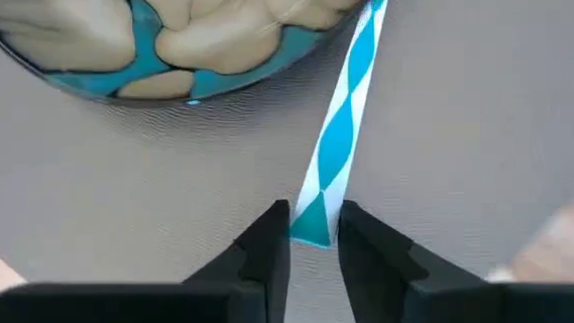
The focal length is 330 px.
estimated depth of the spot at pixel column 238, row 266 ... 6 cm
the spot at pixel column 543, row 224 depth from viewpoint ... 15 cm
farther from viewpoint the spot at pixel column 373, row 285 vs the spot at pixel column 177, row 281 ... The spot at pixel column 177, row 281
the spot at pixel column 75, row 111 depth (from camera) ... 17 cm
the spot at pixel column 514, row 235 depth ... 15 cm
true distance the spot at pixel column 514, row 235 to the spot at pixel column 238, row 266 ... 14 cm
